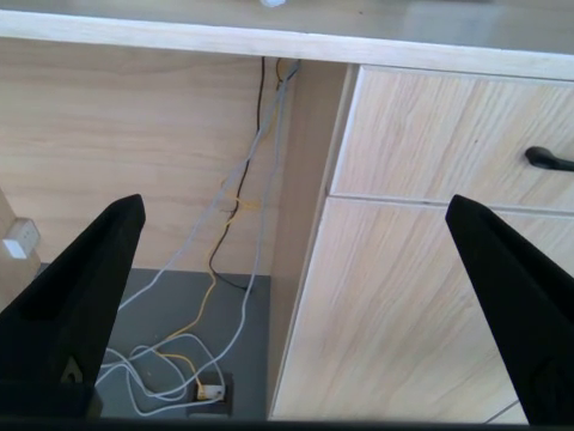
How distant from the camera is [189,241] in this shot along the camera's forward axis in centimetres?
120.1

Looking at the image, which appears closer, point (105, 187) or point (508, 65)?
point (508, 65)

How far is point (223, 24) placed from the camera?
0.221m

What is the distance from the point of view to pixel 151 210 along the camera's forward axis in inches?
43.88

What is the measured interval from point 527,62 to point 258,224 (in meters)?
0.920

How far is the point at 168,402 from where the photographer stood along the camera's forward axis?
3.431ft

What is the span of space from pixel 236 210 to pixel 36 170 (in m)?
0.528

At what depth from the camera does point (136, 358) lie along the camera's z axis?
1113 mm

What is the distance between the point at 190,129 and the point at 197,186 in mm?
170

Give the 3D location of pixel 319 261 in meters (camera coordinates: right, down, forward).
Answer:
(0.033, 0.047, 0.397)

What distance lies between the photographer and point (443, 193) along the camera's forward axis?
12.76 inches

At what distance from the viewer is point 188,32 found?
0.709 ft

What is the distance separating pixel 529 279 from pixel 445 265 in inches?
12.70

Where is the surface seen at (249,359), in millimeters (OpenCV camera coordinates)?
(-106, 413, 1131)

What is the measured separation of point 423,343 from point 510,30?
0.387 meters

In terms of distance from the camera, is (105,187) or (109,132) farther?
(105,187)

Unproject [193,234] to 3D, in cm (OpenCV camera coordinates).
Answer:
(-27.6, 5.8, 117.9)

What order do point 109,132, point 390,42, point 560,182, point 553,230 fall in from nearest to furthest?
point 390,42 < point 560,182 < point 553,230 < point 109,132

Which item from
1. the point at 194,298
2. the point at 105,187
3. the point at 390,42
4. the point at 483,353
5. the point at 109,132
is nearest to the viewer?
the point at 390,42

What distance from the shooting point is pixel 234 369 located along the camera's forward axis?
1.111 meters

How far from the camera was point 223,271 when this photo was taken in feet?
4.245

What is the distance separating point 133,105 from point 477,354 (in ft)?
2.677

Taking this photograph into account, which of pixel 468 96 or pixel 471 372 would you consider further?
pixel 471 372
